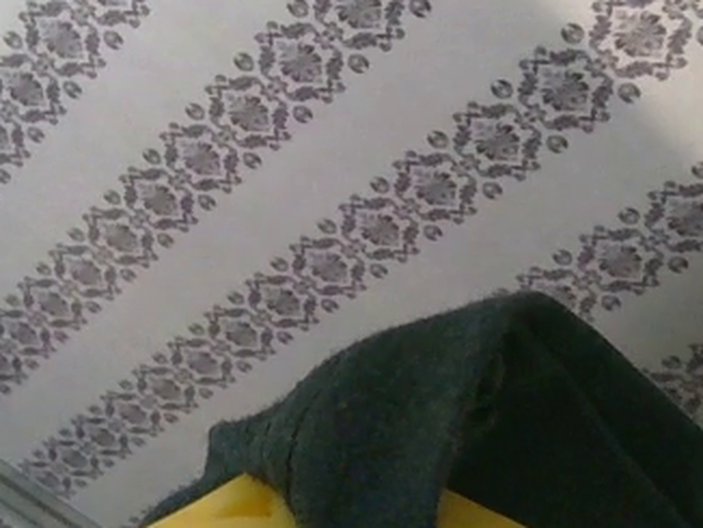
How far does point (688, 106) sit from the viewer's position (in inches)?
21.52

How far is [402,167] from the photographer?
2.035ft

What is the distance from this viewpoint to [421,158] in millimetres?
613

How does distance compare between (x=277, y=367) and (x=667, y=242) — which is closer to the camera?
(x=667, y=242)

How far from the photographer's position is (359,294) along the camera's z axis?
0.70m

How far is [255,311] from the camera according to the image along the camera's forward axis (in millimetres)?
739

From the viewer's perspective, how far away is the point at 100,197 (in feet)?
2.27

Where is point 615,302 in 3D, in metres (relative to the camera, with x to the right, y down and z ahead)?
(0.201, 0.029, 0.657)

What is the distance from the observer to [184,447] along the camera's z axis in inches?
34.45

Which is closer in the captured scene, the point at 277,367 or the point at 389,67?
the point at 389,67

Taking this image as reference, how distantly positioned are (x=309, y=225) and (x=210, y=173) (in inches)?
3.45

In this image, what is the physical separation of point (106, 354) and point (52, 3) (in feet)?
1.16

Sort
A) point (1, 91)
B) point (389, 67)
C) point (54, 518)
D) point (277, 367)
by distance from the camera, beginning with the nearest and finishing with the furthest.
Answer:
point (389, 67), point (1, 91), point (277, 367), point (54, 518)

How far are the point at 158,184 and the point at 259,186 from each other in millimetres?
85

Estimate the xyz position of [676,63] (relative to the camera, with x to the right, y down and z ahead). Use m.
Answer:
(0.205, -0.127, 0.530)

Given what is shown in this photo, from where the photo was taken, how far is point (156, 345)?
79.1 centimetres

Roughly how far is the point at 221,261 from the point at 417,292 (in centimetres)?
16.5

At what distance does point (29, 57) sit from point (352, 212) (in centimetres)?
27.1

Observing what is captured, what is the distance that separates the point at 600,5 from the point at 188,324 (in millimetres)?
444

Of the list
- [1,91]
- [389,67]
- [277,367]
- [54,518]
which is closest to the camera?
[389,67]

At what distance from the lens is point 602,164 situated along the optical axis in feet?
1.92

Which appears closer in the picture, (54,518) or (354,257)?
(354,257)

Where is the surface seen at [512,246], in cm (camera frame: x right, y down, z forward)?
(12.1, -1.4, 64.4)
